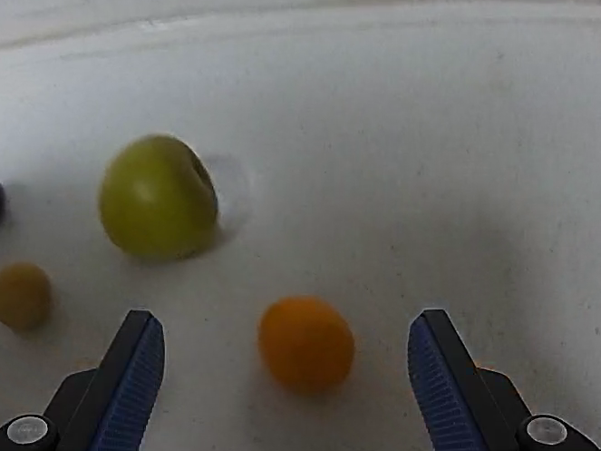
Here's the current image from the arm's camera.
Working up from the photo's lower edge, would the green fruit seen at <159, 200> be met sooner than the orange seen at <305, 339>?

No.

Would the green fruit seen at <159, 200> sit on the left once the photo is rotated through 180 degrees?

No.

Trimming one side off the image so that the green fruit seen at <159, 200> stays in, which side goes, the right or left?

Right.

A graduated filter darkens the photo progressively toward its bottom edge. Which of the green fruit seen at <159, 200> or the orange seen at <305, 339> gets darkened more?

The orange.

